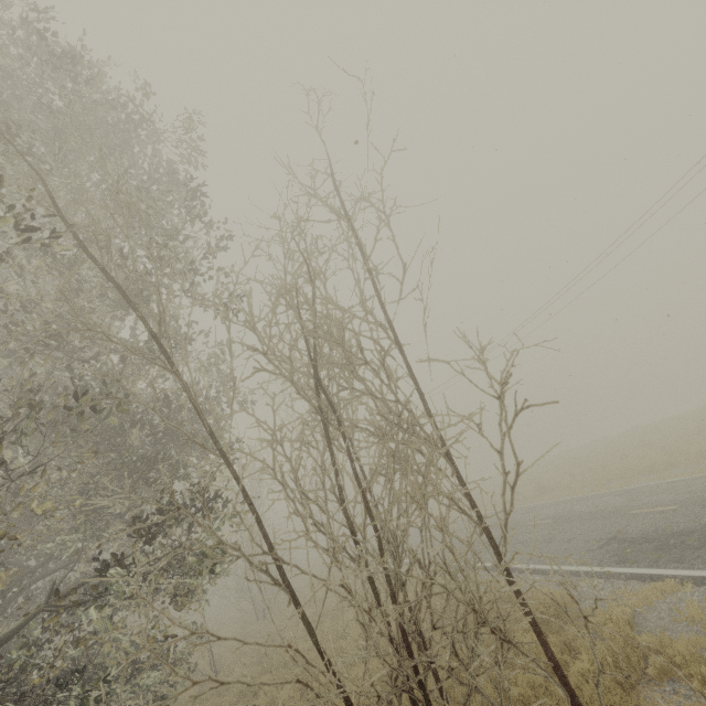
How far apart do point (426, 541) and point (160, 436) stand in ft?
25.8

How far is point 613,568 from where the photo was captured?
855cm

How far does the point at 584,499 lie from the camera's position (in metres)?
15.9

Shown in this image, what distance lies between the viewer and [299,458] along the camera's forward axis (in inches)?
255

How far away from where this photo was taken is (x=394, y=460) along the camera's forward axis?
213 inches

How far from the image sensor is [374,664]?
8.59 meters

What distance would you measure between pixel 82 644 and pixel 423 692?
5761mm

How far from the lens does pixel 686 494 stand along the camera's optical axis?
1092 centimetres

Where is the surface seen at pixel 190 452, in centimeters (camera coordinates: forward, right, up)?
(1036, -478, -293)

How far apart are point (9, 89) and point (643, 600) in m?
17.6

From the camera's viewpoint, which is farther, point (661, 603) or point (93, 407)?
point (661, 603)

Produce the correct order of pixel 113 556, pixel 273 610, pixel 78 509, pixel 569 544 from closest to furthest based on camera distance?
pixel 113 556 < pixel 78 509 < pixel 569 544 < pixel 273 610

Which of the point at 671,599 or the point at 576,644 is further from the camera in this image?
the point at 671,599

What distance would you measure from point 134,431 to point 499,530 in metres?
16.1

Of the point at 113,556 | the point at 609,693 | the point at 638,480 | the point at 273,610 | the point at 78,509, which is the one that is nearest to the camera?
the point at 609,693

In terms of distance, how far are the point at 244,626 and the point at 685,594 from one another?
21.3 m

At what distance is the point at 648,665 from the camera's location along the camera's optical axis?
203 inches

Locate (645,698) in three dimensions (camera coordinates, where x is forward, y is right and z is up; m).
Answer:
(4.93, 4.09, -4.83)

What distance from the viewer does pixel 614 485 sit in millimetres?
16562

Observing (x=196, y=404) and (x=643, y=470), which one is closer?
(x=196, y=404)
